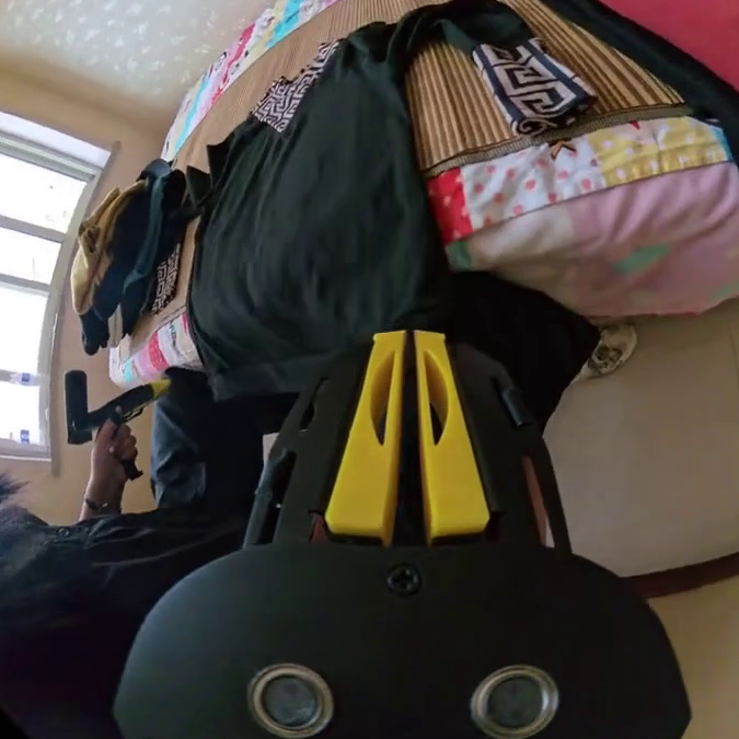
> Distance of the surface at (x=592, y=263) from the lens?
22.7cm
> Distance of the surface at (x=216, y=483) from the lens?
52.0cm
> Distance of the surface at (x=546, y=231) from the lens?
20.0cm
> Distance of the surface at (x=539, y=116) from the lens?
16.2cm
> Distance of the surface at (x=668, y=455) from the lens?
48.5cm
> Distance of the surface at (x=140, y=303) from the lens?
74.2cm
